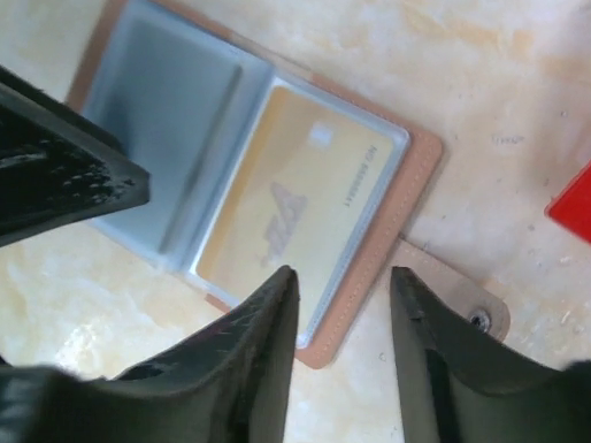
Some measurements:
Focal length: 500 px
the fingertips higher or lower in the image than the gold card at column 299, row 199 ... Lower.
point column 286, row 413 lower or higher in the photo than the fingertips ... Lower.
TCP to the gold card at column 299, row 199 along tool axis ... 5 centimeters.
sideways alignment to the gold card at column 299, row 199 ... Left 2 centimeters.
